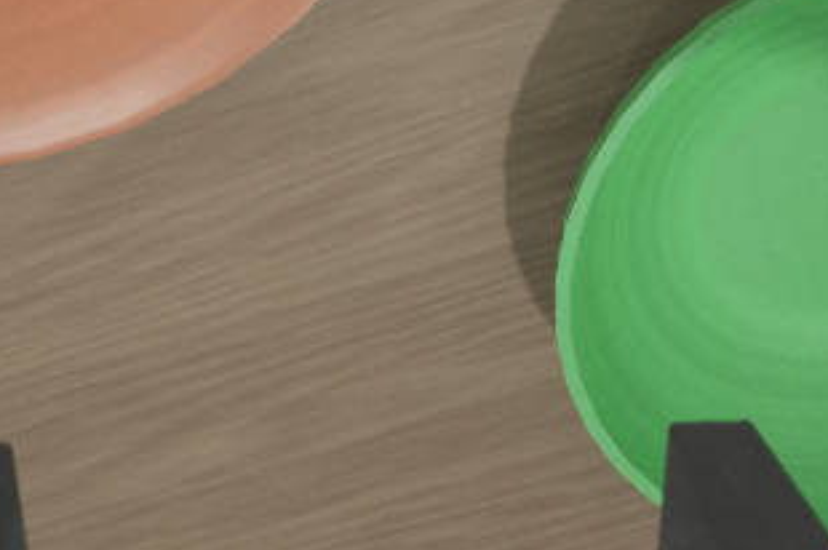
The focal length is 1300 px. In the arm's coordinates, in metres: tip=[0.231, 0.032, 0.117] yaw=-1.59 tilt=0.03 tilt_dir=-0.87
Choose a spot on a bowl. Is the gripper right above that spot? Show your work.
Bowl: at (818, 244)
Spot straight below the gripper: (313, 13)
Error right in the picture ≈ 0.114 m
Error up in the picture ≈ -0.059 m
Picture right, in the arm's axes = (cos(yaw), sin(yaw)) = (cos(-1.59), sin(-1.59)) = (-0.019, -1.000)
Picture up, in the arm's axes = (-sin(yaw), cos(yaw)) = (1.000, -0.019)
Move = error right * picture right + error up * picture up = 0.114 * (-0.019, -1.000) + (-0.059) * (1.000, -0.019) = (-0.061, -0.113) m
New position = tip + move = (0.231, 0.032) + (-0.061, -0.113) = (0.170, -0.081) m
Distance to move = sqrt((-0.061)^2 + (-0.113)^2) = 0.128 m
Lined up (within 0.02 m)? 0.128 >= 0.02, so no
